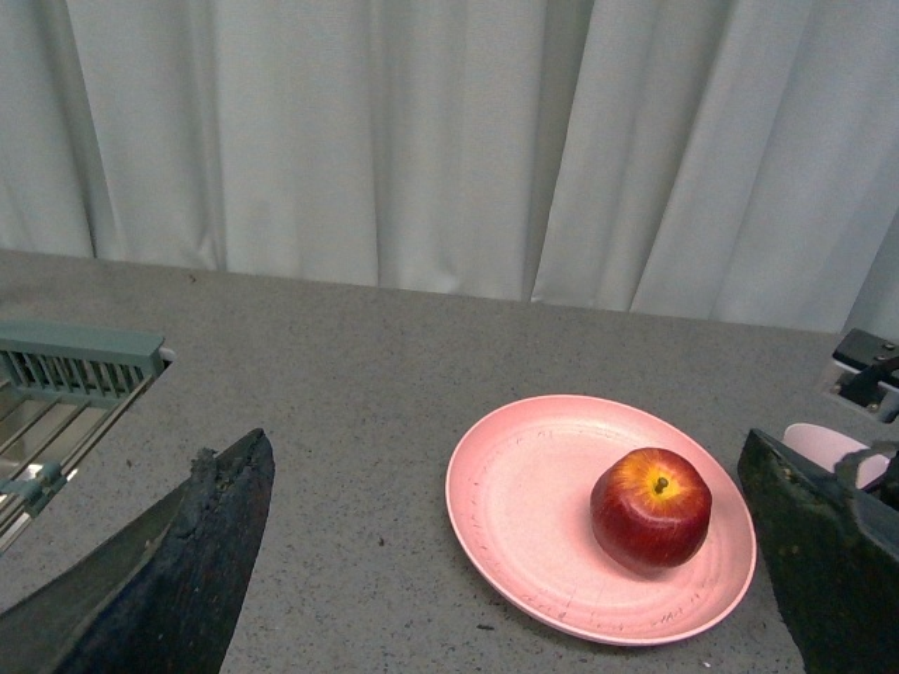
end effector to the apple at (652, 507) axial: 18 centimetres
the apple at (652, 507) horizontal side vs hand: right
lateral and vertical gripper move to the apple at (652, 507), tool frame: right by 12 centimetres and down by 21 centimetres
